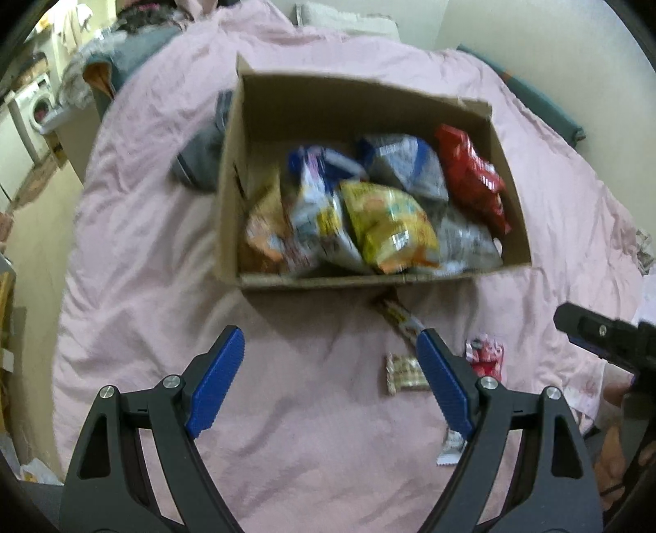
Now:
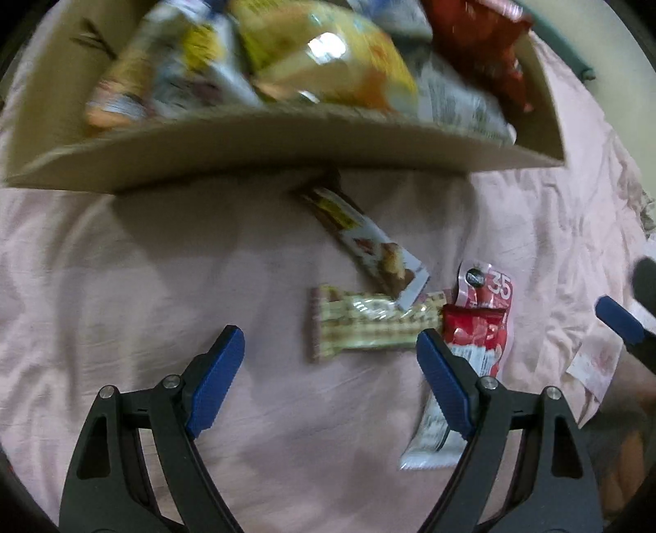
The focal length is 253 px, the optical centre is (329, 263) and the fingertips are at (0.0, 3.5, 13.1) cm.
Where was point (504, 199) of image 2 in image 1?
[498, 289]
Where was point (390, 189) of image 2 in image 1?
[424, 295]
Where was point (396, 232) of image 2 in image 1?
[427, 321]
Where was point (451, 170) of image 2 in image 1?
[460, 277]
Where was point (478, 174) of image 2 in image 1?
[480, 276]
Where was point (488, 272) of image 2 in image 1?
[486, 339]
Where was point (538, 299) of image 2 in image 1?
[524, 353]
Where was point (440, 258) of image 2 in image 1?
[453, 335]
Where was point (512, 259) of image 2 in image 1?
[504, 329]
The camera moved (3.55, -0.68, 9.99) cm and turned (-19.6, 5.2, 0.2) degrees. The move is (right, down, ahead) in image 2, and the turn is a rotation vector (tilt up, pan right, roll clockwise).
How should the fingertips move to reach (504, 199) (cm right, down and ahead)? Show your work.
Match in image 1: (498, 289)
Lens distortion: too large to triangulate
Estimated depth ≈ 17.0 cm
Right of the camera ≈ 14.6 cm
Down from the camera ≈ -5.4 cm
From the fingertips = (right, down, depth) − fingertips = (14.6, -5.4, 17.0) − (0.0, 3.5, 13.1) = (14.6, -8.9, 3.9) cm
Would the fingertips close on that exact spot? no
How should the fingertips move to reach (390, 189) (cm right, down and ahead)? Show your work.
Match in image 1: (424, 295)
Lens distortion: too large to triangulate
Estimated depth ≈ 14.2 cm
Right of the camera ≈ 3.6 cm
Down from the camera ≈ -4.4 cm
From the fingertips = (right, down, depth) − fingertips = (3.6, -4.4, 14.2) − (0.0, 3.5, 13.1) = (3.6, -7.9, 1.1) cm
Would the fingertips close on that exact spot? no
